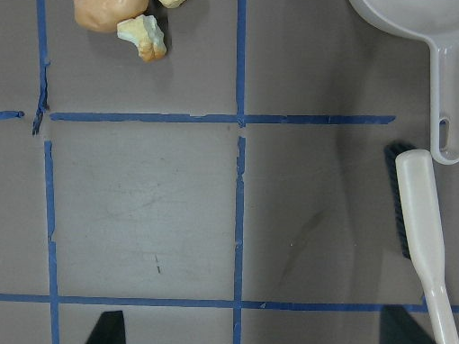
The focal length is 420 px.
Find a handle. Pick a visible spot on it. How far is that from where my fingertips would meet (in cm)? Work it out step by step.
Where the fingertips would meet: at (249, 318), depth ≈ 16.0 cm
Handle: at (447, 98), depth ≈ 42.3 cm
Ahead = object depth − fingertip depth = 42.3 − 16.0 = 26.3 cm
Right of the fingertips ≈ 22.1 cm
Down from the fingertips ≈ -12.8 cm
Distance = √(ahead² + right² + down²) = √(26.3² + 22.1² + (-12.8)²) = 36.7 cm
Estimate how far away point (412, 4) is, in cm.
47.8
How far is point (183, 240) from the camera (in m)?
0.528
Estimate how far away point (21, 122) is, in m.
0.511
